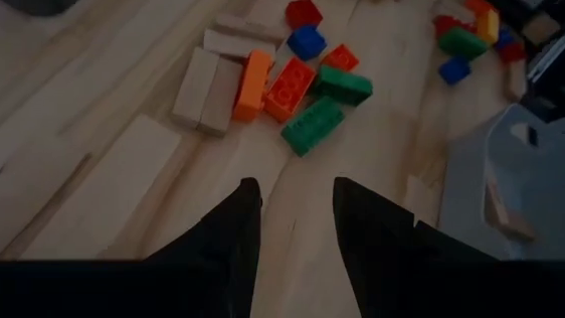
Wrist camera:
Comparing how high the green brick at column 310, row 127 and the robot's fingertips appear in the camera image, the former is higher.
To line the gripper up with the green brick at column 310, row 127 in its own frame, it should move 0.028 m right and 0.042 m down.
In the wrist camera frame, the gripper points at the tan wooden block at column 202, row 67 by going up.
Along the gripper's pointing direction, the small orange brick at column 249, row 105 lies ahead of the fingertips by 0.186 m.
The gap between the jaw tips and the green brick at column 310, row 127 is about 0.215 m.
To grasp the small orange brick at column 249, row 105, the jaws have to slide left.
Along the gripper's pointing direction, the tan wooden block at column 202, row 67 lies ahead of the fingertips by 0.213 m.
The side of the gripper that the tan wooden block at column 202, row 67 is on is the left.
